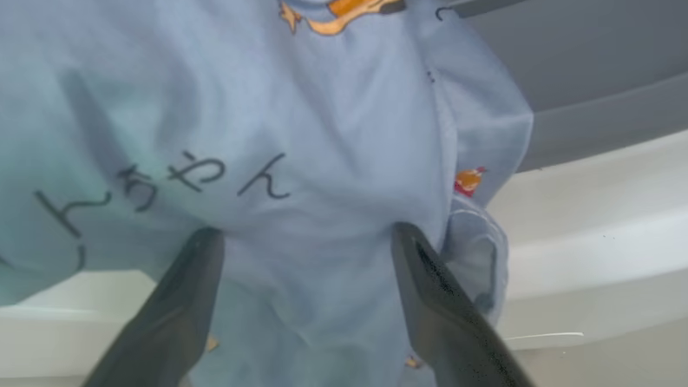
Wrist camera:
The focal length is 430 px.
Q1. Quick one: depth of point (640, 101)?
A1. Roughly 4.4 inches.

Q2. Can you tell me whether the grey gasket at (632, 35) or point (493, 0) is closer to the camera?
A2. The grey gasket at (632, 35) is closer to the camera.

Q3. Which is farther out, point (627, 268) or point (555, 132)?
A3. I'd go with point (627, 268).

